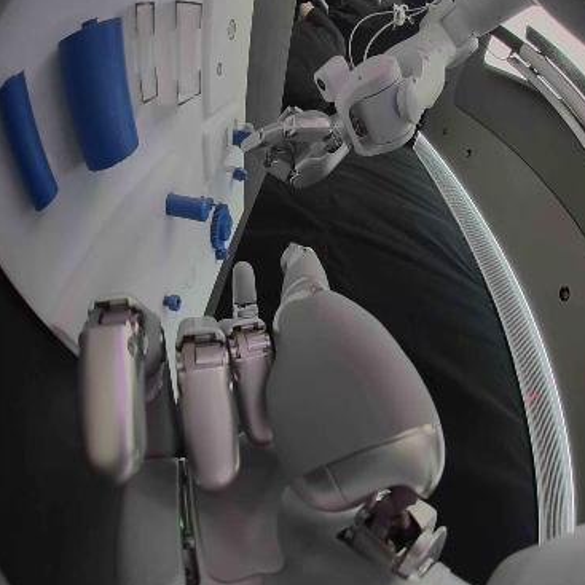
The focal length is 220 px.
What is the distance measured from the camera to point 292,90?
1.186m

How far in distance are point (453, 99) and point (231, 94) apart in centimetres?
295.4

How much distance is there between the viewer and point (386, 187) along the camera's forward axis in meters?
1.539

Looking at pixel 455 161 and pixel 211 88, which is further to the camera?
pixel 455 161

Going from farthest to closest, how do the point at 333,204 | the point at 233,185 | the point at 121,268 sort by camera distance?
the point at 333,204 > the point at 233,185 > the point at 121,268

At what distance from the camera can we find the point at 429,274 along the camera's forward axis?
1104 millimetres

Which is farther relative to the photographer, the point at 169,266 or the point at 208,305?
the point at 208,305

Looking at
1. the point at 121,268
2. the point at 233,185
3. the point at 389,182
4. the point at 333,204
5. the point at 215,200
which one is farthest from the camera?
the point at 389,182

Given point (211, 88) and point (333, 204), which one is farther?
point (333, 204)

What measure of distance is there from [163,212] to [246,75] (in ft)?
0.846

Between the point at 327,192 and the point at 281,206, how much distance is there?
354mm

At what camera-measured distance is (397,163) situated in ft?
6.332

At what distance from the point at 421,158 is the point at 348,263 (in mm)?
2312

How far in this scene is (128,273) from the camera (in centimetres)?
12.6

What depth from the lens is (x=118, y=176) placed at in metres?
0.106

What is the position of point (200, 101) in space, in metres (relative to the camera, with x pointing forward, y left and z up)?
(0.184, 0.100, 0.164)

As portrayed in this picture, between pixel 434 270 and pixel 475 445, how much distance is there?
820 millimetres

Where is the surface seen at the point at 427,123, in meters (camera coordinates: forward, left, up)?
(2.242, -1.840, 1.863)

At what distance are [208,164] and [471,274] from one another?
1.700 metres

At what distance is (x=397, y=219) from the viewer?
1.322 metres

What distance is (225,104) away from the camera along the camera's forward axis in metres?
0.238

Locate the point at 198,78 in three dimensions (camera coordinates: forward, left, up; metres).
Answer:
(0.145, 0.085, 0.153)

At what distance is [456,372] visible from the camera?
0.816 m
